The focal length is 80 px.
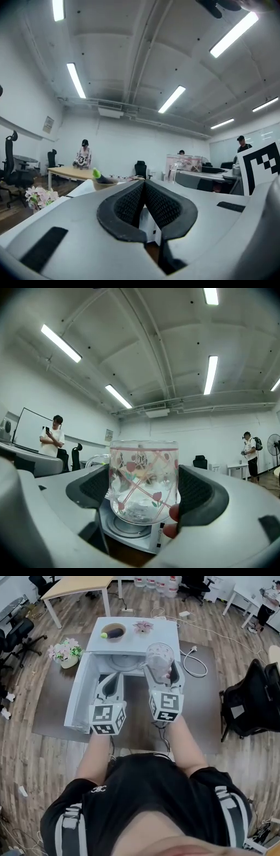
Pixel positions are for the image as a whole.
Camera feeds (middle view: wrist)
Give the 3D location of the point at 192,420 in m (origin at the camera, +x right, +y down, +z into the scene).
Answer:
(2.197, -0.303, 3.074)

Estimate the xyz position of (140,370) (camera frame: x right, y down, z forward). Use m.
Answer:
(0.009, -1.794, 2.266)

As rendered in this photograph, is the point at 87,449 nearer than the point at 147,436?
Yes

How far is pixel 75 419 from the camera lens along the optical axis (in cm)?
259.7

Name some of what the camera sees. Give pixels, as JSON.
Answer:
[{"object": "turntable", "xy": [128, 528]}, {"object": "cup", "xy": [142, 476]}]

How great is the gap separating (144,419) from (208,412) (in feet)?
9.803

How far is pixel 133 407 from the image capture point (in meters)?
3.210

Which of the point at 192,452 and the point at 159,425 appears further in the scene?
the point at 159,425

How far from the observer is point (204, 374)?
6.900 ft

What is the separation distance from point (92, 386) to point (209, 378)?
12.251 ft

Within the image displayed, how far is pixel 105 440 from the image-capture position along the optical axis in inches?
149.63

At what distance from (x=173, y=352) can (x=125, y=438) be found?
13.217 ft

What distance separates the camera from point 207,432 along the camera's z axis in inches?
104.73

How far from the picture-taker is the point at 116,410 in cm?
392.7

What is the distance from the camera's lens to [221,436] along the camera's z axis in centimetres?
234.5

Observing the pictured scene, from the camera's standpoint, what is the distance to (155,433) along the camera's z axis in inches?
144.14

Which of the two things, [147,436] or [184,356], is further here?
[147,436]

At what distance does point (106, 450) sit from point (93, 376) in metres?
3.162
